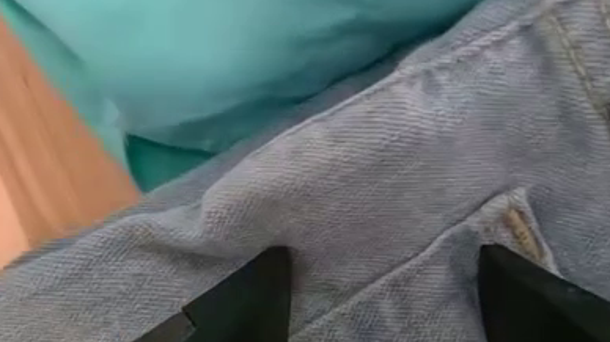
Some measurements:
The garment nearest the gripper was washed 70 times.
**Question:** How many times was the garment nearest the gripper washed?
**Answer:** 70 times

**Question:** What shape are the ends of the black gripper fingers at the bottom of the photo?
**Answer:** Blunt and rounded

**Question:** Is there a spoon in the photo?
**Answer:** No, there is no spoon in the photo.

**Question:** Up-down offset from the TCP line to the denim located at (458, 135), per the wrist camera, in centimeters? Use signs: + is up.
**Answer:** 2.9

**Question:** Do I correct left or right to get aligned with the denim located at (458, 135)?
**Answer:** right

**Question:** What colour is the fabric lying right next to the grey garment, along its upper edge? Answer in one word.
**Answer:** Teal

